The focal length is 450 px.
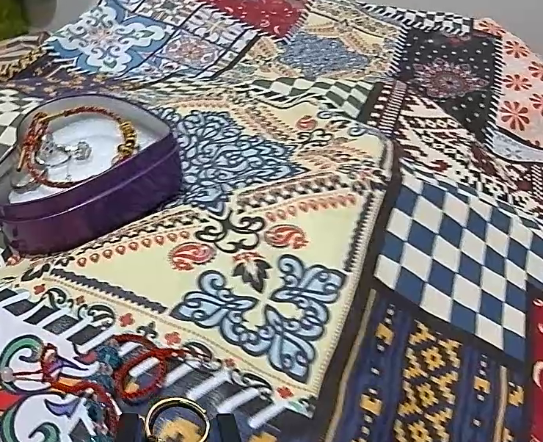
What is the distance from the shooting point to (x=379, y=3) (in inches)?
48.58

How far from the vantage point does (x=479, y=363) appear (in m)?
0.172

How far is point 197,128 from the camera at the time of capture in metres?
0.278

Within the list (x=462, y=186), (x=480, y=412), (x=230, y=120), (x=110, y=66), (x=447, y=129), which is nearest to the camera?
(x=480, y=412)

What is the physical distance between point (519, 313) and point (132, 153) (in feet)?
0.675

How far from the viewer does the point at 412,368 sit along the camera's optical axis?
0.535 feet

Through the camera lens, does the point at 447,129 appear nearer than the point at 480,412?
No

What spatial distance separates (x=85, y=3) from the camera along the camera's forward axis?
1.463 meters

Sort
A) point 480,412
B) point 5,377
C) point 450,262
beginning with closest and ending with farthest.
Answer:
1. point 5,377
2. point 480,412
3. point 450,262

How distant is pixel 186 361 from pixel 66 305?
0.162 feet

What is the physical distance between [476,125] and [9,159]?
1.579 feet

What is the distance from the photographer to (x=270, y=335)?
0.151 meters

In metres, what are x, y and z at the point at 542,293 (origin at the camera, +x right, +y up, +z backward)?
(0.148, -0.029, -0.211)

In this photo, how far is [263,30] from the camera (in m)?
0.571

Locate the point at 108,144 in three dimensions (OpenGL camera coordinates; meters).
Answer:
(-0.083, 0.043, -0.228)

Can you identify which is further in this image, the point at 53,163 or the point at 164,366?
the point at 53,163

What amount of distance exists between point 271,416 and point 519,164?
45.8 cm

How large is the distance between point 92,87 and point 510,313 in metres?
0.374

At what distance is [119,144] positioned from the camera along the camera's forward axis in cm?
22.6

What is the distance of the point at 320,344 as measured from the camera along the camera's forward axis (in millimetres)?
153

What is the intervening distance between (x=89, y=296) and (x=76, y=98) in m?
0.155

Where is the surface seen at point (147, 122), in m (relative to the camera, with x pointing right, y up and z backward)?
(-0.063, 0.055, -0.234)

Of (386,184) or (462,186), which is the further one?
(462,186)
